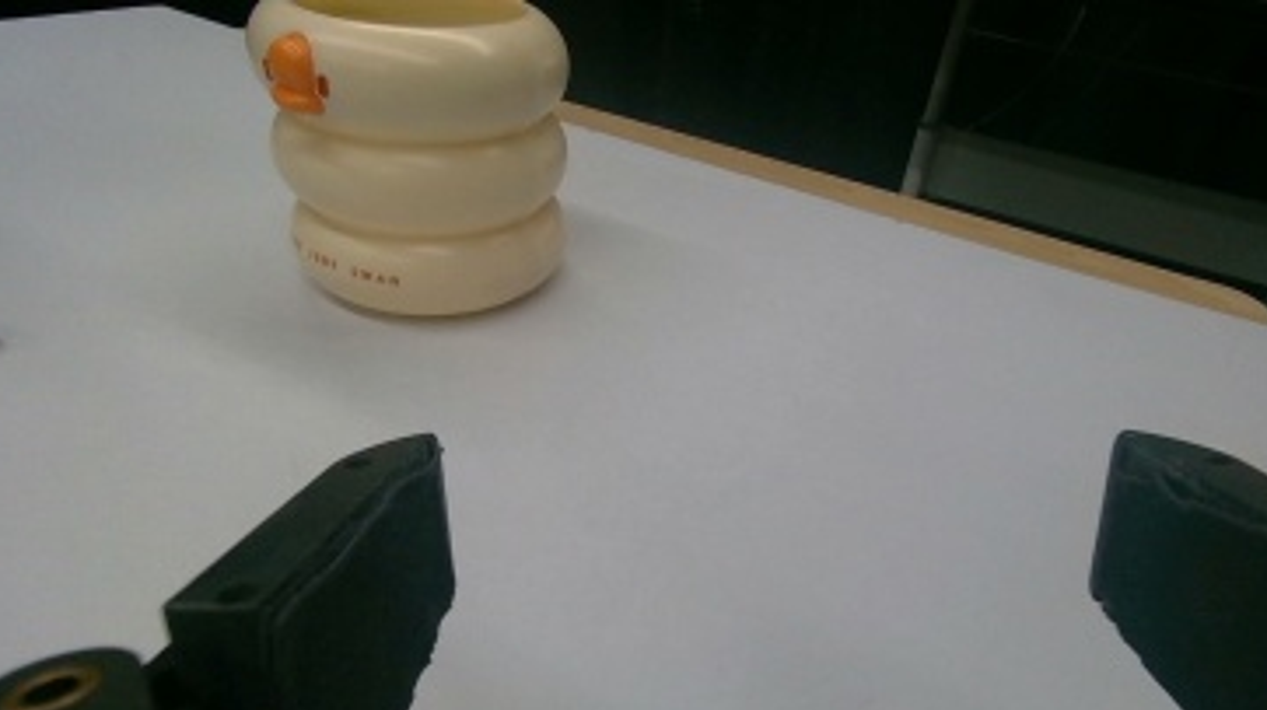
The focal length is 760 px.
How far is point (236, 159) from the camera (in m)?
0.383
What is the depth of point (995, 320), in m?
0.338
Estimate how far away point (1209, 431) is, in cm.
28.6
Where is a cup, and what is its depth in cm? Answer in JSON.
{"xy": [421, 159], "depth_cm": 24.4}
